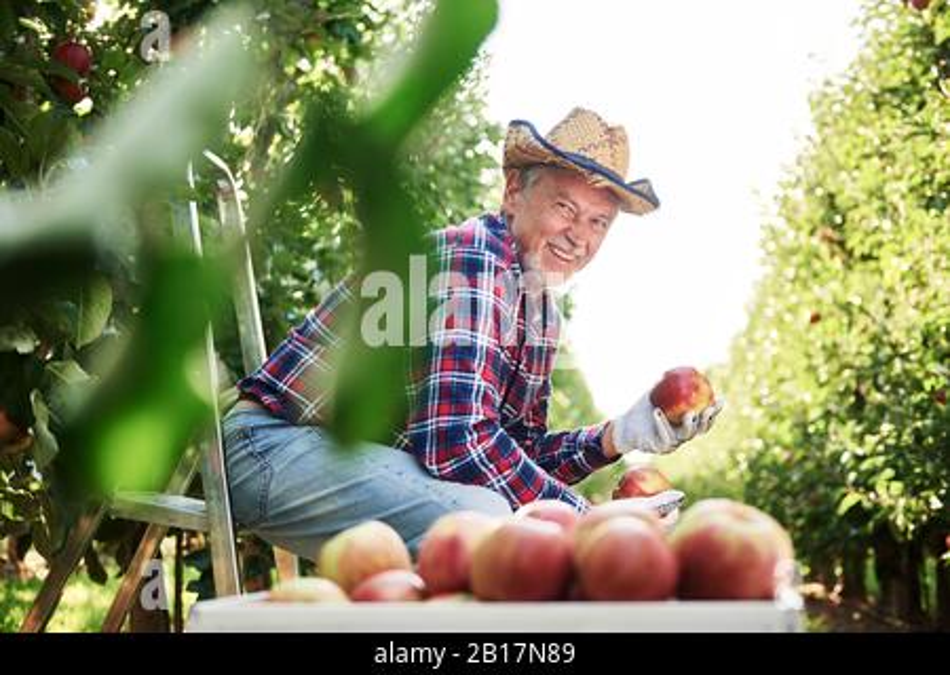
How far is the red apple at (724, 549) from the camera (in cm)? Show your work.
Opposite edges: (673, 547), (792, 547)
Real size: about 8.0 cm
Apparent size = 792 - 673 = 119 px
Focal length: about 1400 px
Distance from the camera = focal length * real size / apparent size = 1400 * 8.0 / 119 = 94.1 cm
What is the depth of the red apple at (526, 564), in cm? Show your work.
Opposite edges: (471, 559), (570, 559)
Real size: about 6.5 cm
Apparent size = 570 - 471 = 99 px
Distance from the camera = focal length * real size / apparent size = 1400 * 6.5 / 99 = 91.9 cm
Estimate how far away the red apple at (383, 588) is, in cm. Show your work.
Opposite edges: (354, 589), (424, 588)
Real size: about 4.8 cm
Apparent size = sqrt((424 - 354)^2 + (589 - 588)^2) = 70 px
Distance from the camera = focal length * real size / apparent size = 1400 * 4.8 / 70 = 96.0 cm
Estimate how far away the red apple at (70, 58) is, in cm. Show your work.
Opposite edges: (55, 47), (90, 68)
Real size: about 4.5 cm
Apparent size = sqrt((90 - 55)^2 + (68 - 47)^2) = 41 px
Distance from the camera = focal length * real size / apparent size = 1400 * 4.5 / 41 = 153.7 cm
